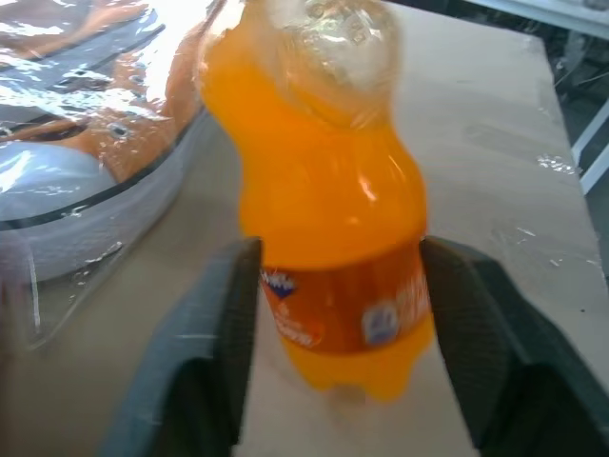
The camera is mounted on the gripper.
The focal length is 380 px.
(1) depth from camera for the surface at (x=152, y=175)
Roughly is fine. Reply in plain English.
Solution: That's 19 centimeters.
(2) Can you see whether the surface at (x=109, y=53) or the surface at (x=94, y=230) is farther from the camera? Reply in plain English.
Solution: The surface at (x=109, y=53) is the farther one.
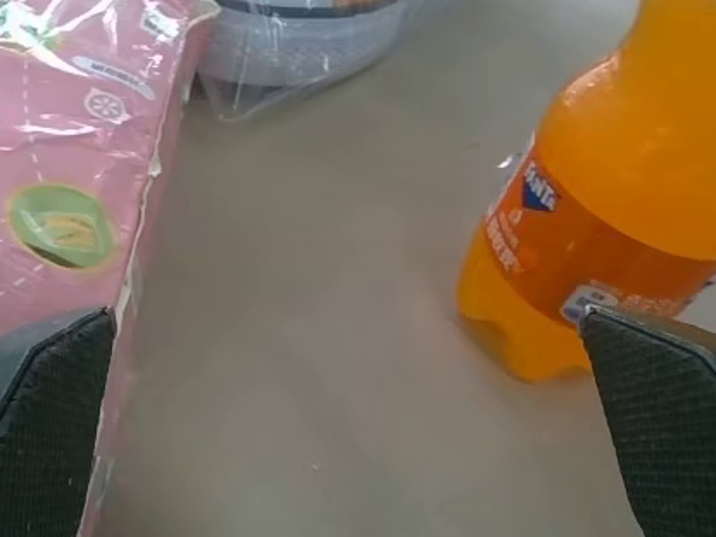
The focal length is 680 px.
(3) depth from camera for the surface at (x=701, y=425)
Roughly is fine. Reply in plain English.
Solution: That's 8 centimeters.
(4) Can you see whether the surface at (x=171, y=19) or the surface at (x=651, y=423) is farther from the camera? Reply in plain English.
Solution: The surface at (x=171, y=19) is the farther one.
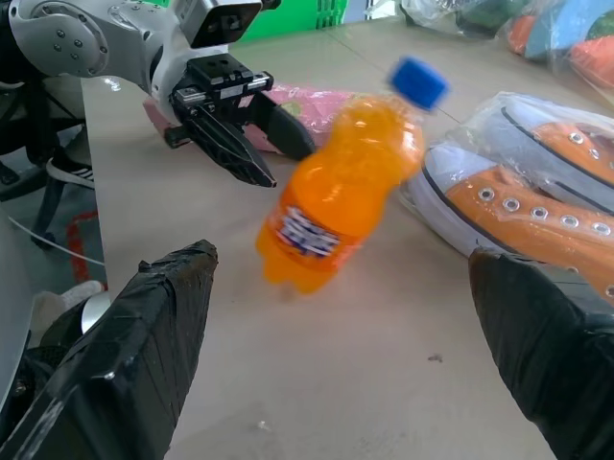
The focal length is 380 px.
(5) depth from camera for the surface at (x=343, y=319)
Roughly is fine. Reply in plain English.
Solution: That's 25 centimeters.
(6) Can you see whether the surface at (x=545, y=38) or the surface at (x=330, y=142) is farther from the camera? Reply in plain English.
Solution: The surface at (x=545, y=38) is the farther one.
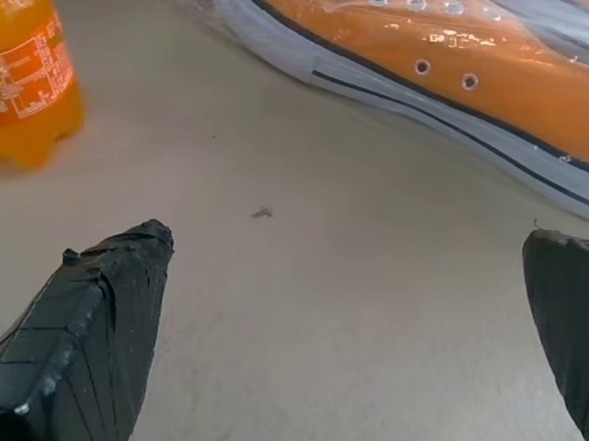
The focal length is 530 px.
(7) depth from camera for the surface at (x=293, y=324)
Roughly is fine. Reply in plain English.
Solution: That's 19 centimeters.
(8) Can you see whether the surface at (x=296, y=64) or the surface at (x=127, y=312) is farther from the camera? Reply in plain English.
Solution: The surface at (x=296, y=64) is the farther one.
